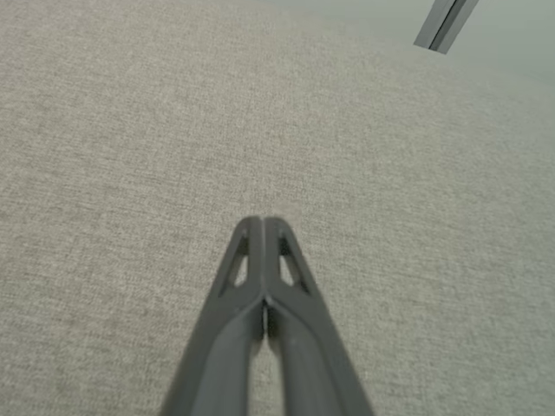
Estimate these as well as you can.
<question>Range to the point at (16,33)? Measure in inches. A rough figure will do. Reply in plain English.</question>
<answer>Somewhere near 9 in.</answer>
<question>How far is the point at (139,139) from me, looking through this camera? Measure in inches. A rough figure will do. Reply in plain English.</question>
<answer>I'd estimate 8 in.</answer>
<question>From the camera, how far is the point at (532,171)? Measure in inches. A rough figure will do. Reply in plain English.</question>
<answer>Roughly 11 in from the viewpoint.</answer>
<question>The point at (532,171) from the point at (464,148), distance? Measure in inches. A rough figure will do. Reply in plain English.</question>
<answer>2 in</answer>
